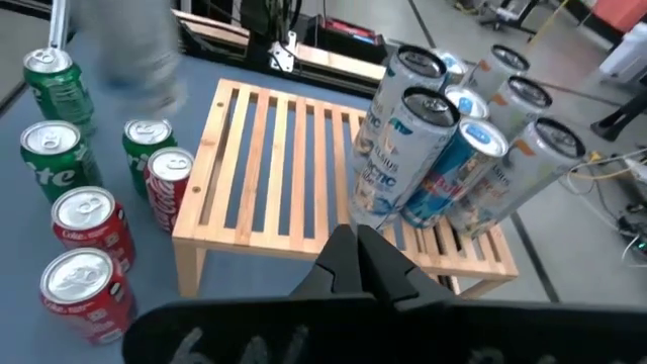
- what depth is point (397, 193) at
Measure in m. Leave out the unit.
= 0.319
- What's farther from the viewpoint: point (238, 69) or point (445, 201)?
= point (238, 69)
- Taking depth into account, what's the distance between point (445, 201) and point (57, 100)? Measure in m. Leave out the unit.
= 0.535
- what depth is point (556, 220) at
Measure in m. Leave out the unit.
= 2.143
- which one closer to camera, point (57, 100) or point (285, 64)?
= point (57, 100)
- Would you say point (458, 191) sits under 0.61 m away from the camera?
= yes
